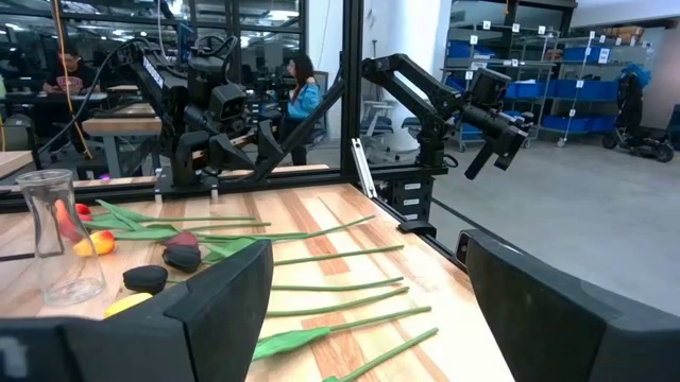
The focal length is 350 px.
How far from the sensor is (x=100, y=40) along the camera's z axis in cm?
361.0

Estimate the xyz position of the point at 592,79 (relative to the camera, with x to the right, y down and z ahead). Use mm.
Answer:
(3461, -1618, 4720)

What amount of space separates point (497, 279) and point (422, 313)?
34.3cm

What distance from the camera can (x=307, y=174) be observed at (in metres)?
0.882

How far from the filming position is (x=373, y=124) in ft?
11.729

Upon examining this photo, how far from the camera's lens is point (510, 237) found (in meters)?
2.448

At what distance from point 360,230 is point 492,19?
5244 millimetres

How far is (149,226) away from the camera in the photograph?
24.33 inches

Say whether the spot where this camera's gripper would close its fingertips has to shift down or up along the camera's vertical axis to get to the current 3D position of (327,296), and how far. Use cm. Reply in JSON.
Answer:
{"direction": "down", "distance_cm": 10.9}

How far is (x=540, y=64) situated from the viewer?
4710 mm

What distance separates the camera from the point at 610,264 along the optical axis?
212.5 cm

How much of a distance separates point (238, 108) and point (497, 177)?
372.4 centimetres

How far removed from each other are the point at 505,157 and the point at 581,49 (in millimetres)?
5096

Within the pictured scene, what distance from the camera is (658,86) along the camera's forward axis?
4679 millimetres

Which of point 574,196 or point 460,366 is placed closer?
point 460,366

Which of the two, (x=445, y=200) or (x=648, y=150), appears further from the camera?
(x=648, y=150)

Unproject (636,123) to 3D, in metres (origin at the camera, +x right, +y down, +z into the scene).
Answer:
(4.138, -1.013, 4.785)

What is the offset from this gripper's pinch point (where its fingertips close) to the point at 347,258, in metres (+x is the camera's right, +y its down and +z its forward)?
(-0.002, 0.077, 0.417)

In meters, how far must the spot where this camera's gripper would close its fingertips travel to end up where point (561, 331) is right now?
0.054

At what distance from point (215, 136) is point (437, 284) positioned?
1.350ft

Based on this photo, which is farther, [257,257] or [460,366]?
[460,366]

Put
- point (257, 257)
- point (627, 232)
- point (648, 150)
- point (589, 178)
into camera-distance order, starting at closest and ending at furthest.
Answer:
point (257, 257), point (627, 232), point (589, 178), point (648, 150)

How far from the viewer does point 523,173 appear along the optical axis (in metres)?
3.947

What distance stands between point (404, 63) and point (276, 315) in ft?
2.353

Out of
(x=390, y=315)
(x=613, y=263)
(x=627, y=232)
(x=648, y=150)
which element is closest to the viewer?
(x=390, y=315)

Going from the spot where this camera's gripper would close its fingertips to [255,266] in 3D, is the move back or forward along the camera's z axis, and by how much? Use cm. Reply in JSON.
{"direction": "back", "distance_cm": 2.0}

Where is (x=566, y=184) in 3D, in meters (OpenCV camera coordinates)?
(2.379, -0.121, 3.625)
